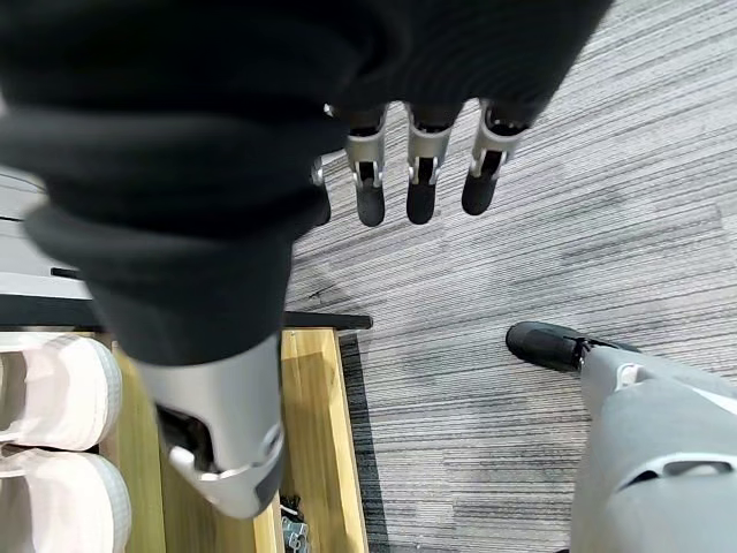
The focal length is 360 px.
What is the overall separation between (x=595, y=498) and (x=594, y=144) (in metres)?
0.577

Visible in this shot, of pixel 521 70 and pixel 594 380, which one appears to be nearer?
pixel 521 70

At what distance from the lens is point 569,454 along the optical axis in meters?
0.543

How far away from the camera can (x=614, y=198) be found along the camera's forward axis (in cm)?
54.2

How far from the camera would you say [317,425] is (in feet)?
2.060

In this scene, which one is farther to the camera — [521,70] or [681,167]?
[681,167]

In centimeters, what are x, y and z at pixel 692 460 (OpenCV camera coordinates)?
(13.3, 6.5, 13.9)

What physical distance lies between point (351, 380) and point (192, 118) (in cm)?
72.4

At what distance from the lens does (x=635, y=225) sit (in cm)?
52.7

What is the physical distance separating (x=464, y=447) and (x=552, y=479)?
13.2 cm

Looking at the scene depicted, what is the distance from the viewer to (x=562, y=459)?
547mm

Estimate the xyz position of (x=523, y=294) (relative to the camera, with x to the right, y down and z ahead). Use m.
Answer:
(0.282, 0.002, 0.594)

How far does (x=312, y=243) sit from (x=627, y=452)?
27.95 inches

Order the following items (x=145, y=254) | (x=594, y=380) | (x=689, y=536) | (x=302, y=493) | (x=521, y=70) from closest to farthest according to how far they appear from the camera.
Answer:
(x=145, y=254), (x=521, y=70), (x=689, y=536), (x=594, y=380), (x=302, y=493)

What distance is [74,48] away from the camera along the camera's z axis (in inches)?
1.38

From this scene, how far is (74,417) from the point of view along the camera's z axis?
12.20 inches

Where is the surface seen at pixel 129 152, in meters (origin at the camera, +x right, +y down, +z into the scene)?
(-0.025, -0.016, 0.040)

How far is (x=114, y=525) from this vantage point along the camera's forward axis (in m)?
0.275

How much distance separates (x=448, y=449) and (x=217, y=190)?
2.224 ft

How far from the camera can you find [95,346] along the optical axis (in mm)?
299

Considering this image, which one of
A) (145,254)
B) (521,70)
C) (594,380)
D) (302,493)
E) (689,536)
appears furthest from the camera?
(302,493)

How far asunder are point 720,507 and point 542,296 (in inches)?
19.88

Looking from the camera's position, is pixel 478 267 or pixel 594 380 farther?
pixel 478 267
